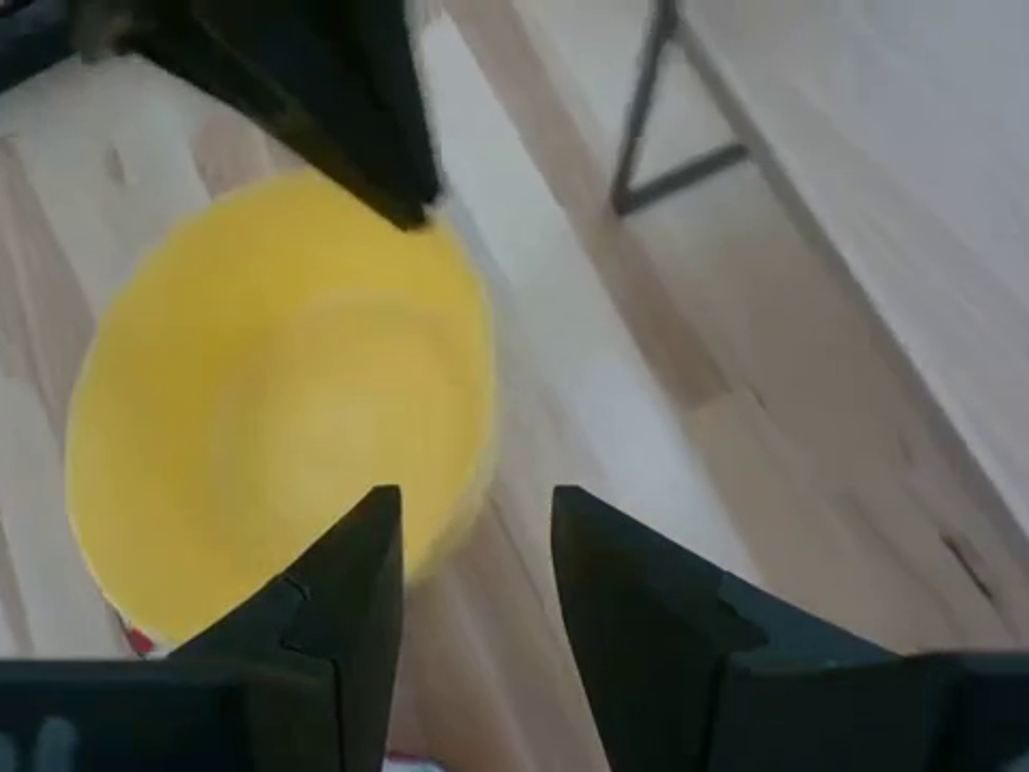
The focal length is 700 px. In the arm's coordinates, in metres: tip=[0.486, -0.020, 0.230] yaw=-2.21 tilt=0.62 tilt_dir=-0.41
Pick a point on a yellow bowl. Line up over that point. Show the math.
Yellow bowl: pixel (286, 387)
Spot straight below the gripper: (515, 548)
Error right in the picture ~ -0.061 m
Error up in the picture ~ 0.042 m
Picture right, in the arm's axes = (cos(yaw), sin(yaw)) = (cos(-2.21), sin(-2.21)) = (-0.597, -0.803)
Picture up, in the arm's axes = (-sin(yaw), cos(yaw)) = (0.803, -0.597)
Move = error right * picture right + error up * picture up = -0.061 * (-0.597, -0.803) + 0.042 * (0.803, -0.597) = (0.070, 0.024) m
Goal = tip + move = (0.486, -0.020) + (0.070, 0.024) = (0.556, 0.004) m
Length of the move = sqrt(0.070**2 + 0.024**2) = 0.074 m
Lined up to begin with (within 0.02 m)? 0.074 >= 0.02, so no
